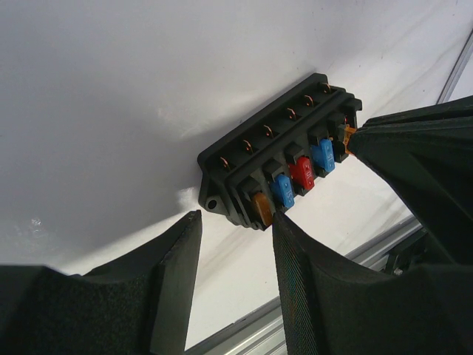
does the fuse at (281, 188) fall within 8 cm of gripper tips
Answer: Yes
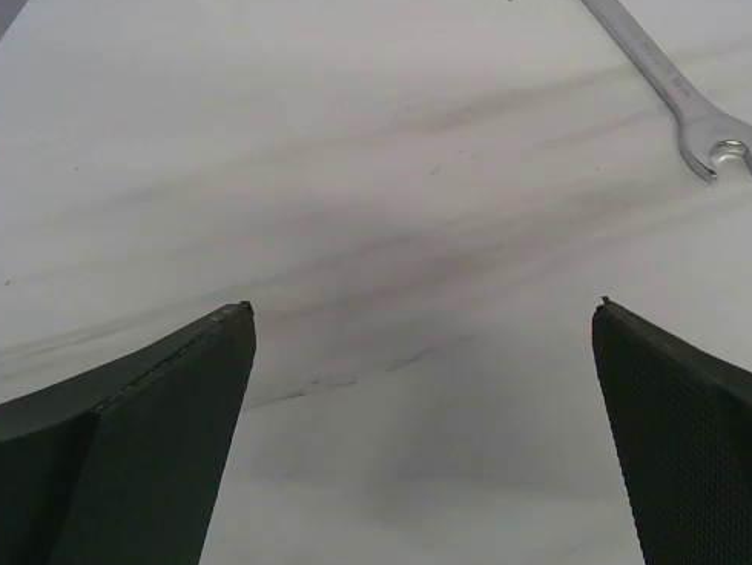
does the wrench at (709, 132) fall within 41 cm of gripper tips
Answer: Yes
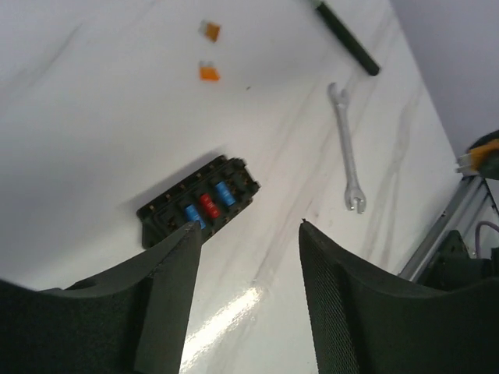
does the fuse at (205, 200) fall within 5 cm of gripper tips
Answer: No
